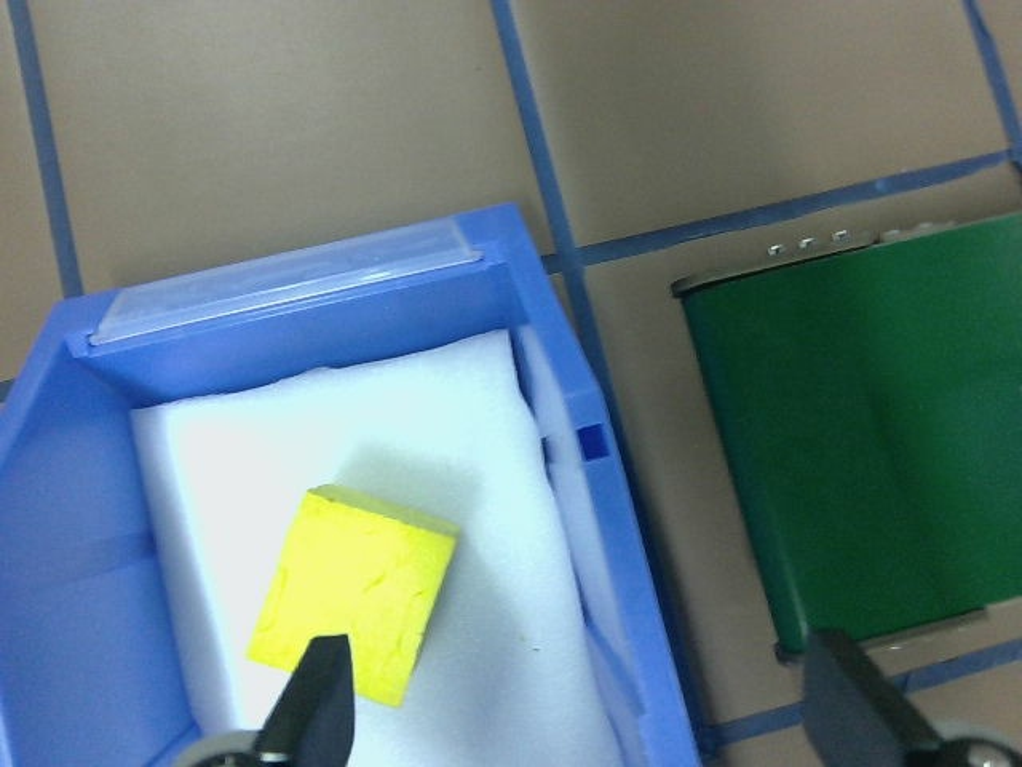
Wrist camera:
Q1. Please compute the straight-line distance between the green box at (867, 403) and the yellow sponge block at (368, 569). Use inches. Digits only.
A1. 7.9

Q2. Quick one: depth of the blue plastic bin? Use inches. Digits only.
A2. 9.9

